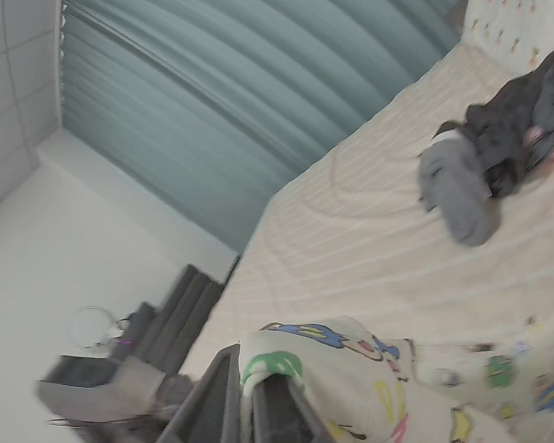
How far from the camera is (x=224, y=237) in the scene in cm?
307.4

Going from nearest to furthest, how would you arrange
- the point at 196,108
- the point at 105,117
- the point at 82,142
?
the point at 196,108
the point at 105,117
the point at 82,142

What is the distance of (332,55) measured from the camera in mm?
1340

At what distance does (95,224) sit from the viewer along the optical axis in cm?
266.3

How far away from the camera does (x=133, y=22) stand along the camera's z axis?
1.388 metres

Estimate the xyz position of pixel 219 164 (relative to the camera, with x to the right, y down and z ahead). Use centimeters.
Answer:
(-50.6, -51.1, 222.2)

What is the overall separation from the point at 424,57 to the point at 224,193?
1965 mm

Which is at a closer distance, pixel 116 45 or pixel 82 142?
pixel 116 45

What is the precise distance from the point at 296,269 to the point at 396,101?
3.032ft

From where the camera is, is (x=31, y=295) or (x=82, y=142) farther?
(x=82, y=142)

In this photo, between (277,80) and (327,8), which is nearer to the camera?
(327,8)

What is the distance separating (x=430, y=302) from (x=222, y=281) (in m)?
2.739

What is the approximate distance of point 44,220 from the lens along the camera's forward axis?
2.308 m

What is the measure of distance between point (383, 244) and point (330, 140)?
123.5 cm

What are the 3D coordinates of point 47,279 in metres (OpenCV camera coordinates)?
(-2.504, 0.674, 2.127)

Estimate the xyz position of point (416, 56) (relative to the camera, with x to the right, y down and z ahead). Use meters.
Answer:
(0.801, -0.891, 1.204)

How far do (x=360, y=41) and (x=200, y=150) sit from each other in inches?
60.58

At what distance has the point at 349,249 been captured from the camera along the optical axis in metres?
0.808

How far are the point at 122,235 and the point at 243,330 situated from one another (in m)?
2.500

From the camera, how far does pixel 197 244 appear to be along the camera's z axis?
2.989m

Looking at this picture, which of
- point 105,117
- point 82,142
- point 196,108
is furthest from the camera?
point 82,142

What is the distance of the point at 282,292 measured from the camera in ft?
3.255

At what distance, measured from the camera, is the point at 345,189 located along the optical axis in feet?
3.552
